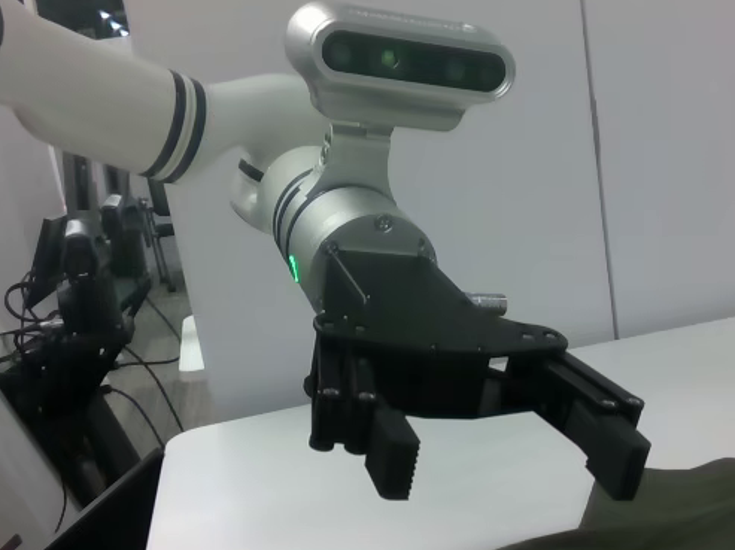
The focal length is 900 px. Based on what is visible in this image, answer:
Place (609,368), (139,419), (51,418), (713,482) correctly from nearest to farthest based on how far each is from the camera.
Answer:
(713,482)
(609,368)
(51,418)
(139,419)

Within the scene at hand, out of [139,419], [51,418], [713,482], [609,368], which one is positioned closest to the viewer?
[713,482]

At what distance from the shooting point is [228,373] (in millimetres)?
850

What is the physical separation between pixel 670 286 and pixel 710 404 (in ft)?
0.798

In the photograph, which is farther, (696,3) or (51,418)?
(51,418)

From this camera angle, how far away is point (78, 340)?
1595 millimetres

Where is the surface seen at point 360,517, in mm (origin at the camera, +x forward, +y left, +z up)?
(602, 5, -164)

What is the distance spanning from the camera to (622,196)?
863 mm

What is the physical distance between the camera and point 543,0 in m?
0.806

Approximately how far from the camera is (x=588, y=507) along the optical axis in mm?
551

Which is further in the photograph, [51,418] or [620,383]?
[51,418]

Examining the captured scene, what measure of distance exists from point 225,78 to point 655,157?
15.90 inches

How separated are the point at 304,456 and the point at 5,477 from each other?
3.876ft

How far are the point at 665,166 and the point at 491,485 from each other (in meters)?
0.404

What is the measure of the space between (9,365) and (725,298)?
1.331 meters

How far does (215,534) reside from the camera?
0.617 m

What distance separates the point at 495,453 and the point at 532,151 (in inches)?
12.20

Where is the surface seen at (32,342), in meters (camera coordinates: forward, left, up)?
(1.652, 0.611, -0.123)

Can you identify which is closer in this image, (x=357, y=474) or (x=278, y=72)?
(x=357, y=474)

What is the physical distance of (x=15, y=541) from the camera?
1.700 meters

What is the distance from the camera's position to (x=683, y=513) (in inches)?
20.19

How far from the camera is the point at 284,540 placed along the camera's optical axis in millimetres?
591

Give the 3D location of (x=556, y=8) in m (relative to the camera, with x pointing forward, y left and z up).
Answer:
(0.810, -0.166, 0.234)
